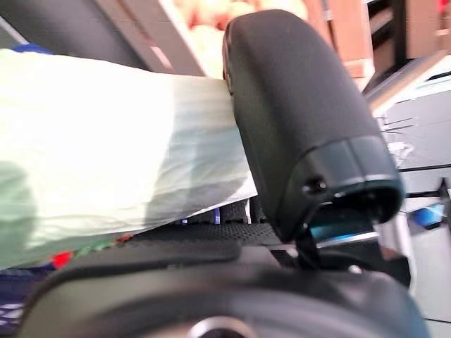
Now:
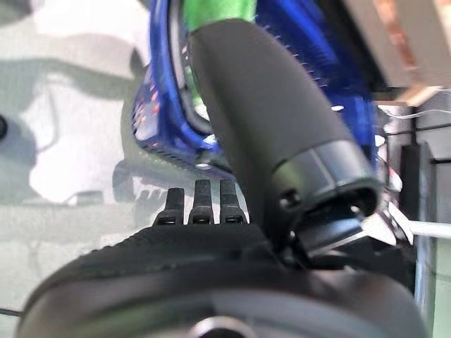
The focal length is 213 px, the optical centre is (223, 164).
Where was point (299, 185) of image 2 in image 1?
moved
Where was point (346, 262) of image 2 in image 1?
on the gripper
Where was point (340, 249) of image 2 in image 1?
on the gripper
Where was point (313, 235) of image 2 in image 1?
on the gripper
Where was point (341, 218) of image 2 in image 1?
on the gripper
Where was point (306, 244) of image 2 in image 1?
on the gripper
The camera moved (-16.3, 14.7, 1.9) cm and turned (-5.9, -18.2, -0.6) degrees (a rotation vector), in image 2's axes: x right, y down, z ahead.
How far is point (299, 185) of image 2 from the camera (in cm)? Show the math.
In image 1: it moved, so can't triangulate
Estimated depth ≈ 5.3 cm
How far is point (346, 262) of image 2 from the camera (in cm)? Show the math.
In image 1: it moves with the camera, so can't triangulate
Estimated depth ≈ 5.6 cm
